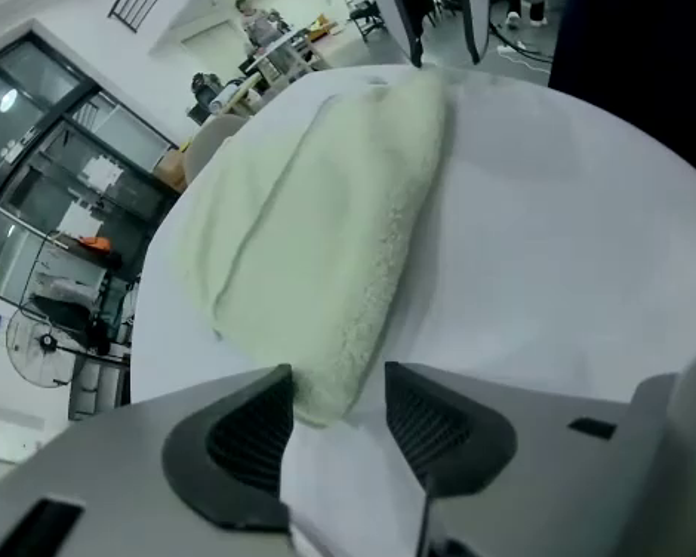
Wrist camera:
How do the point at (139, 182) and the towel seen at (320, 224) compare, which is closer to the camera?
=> the towel seen at (320, 224)
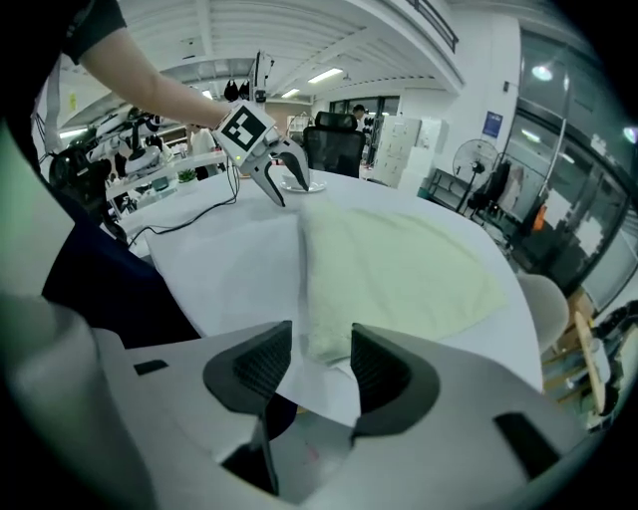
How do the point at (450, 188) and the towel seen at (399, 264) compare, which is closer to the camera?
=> the towel seen at (399, 264)
